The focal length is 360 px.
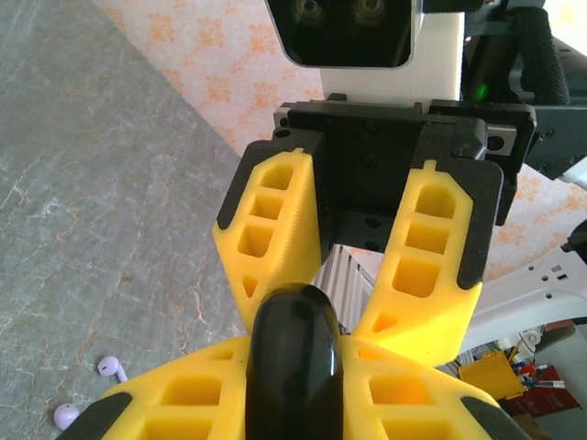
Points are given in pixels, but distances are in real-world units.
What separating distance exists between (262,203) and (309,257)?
2.9 centimetres

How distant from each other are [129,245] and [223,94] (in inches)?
15.41

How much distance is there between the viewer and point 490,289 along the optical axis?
41.0 centimetres

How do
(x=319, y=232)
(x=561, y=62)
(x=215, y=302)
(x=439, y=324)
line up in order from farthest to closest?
(x=215, y=302) > (x=561, y=62) > (x=319, y=232) > (x=439, y=324)

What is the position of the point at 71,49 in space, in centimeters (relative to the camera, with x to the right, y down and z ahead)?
(-29.7, -23.4, 48.8)

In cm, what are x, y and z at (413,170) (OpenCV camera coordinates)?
(3.8, -1.5, 11.1)

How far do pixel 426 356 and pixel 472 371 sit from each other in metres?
0.922

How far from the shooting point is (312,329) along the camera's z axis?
2.88 inches

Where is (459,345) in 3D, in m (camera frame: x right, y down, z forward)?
(0.049, 0.036, 0.103)

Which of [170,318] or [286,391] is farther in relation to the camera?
[170,318]

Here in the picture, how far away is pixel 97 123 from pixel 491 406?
0.504m

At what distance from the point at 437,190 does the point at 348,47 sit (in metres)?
0.053

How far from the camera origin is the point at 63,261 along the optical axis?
33.0 centimetres

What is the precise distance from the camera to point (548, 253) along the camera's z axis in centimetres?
37.9

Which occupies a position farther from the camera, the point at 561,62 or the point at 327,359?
the point at 561,62

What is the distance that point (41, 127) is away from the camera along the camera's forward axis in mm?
388

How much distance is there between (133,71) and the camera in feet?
1.856

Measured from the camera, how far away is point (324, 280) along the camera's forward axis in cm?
65.6

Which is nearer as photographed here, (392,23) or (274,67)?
(392,23)

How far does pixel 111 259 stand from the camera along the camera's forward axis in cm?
36.7

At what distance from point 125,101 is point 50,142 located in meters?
0.156

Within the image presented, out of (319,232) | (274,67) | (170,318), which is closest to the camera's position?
(319,232)

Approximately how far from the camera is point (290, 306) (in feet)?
0.252
